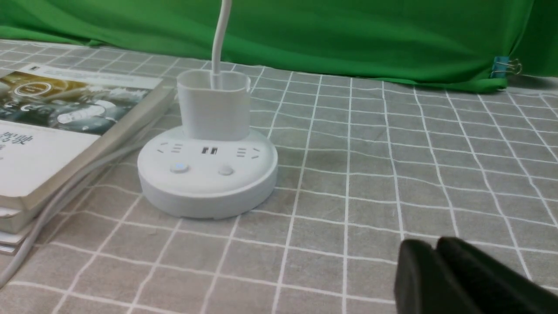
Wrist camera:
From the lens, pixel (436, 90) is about 61.4cm away.
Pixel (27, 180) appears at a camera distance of 32.2cm.
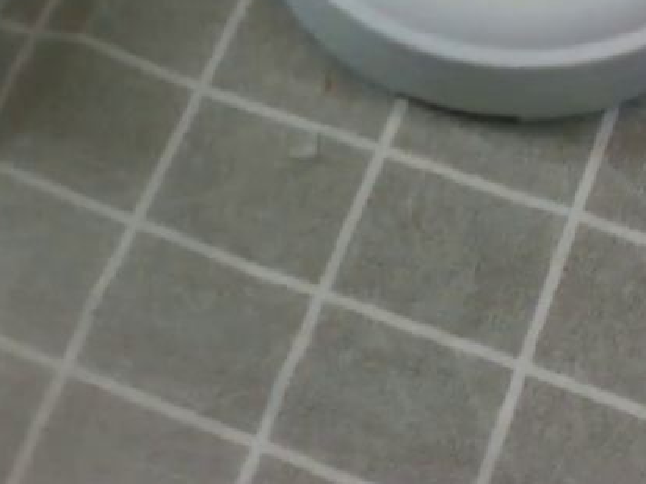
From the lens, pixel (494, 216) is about 33.3cm away.
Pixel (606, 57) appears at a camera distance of 31.7cm.
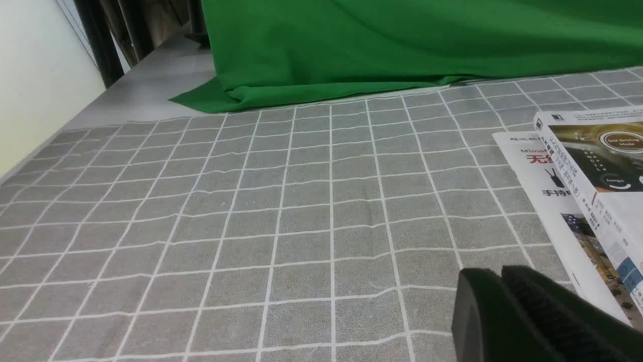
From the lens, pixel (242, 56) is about 61.1cm away.
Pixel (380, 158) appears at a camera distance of 45.9cm.
